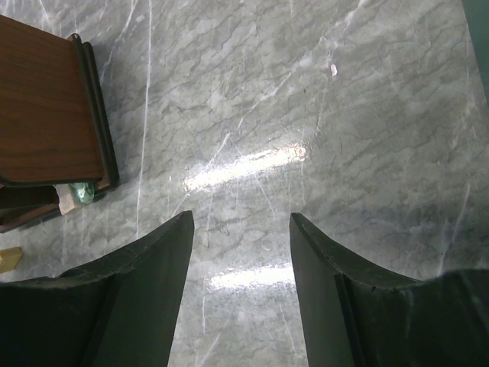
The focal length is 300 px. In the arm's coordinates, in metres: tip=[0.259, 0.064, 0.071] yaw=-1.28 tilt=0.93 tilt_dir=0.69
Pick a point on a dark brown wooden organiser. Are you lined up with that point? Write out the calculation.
Dark brown wooden organiser: at (55, 134)
Spot straight below the gripper: (286, 205)
Offset right in the picture ≈ -0.166 m
Offset up in the picture ≈ 0.051 m
Picture right, in the arm's axes = (cos(yaw), sin(yaw)) = (cos(-1.28), sin(-1.28)) = (0.287, -0.958)
Picture up, in the arm's axes = (-sin(yaw), cos(yaw)) = (0.958, 0.287)
Move = offset right × picture right + offset up × picture up = -0.166 × (0.287, -0.958) + 0.051 × (0.958, 0.287) = (0.001, 0.174) m
New position = tip + move = (0.259, 0.064) + (0.001, 0.174) = (0.260, 0.238) m
Distance to move = √(0.001² + 0.174²) = 0.174 m
Lined up (within 0.02 m)? 0.174 ≥ 0.02, so no
